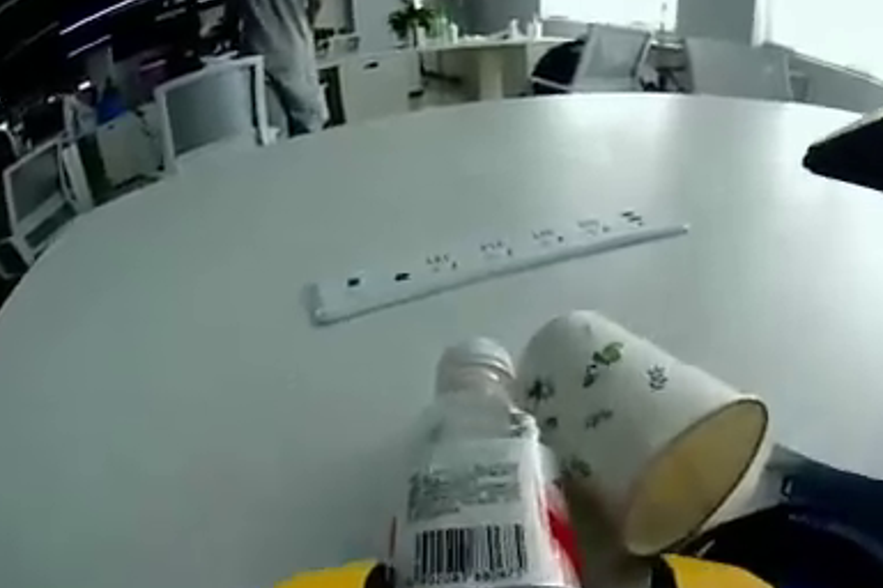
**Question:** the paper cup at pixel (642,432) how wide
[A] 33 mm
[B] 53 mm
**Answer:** B

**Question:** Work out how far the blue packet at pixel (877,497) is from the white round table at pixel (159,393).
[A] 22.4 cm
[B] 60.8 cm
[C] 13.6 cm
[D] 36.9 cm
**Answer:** D

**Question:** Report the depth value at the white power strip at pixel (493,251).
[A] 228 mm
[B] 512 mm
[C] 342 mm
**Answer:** C

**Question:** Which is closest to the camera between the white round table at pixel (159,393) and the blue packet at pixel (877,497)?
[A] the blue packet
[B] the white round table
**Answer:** A

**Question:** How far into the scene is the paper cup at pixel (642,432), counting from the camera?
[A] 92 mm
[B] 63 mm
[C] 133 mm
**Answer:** C

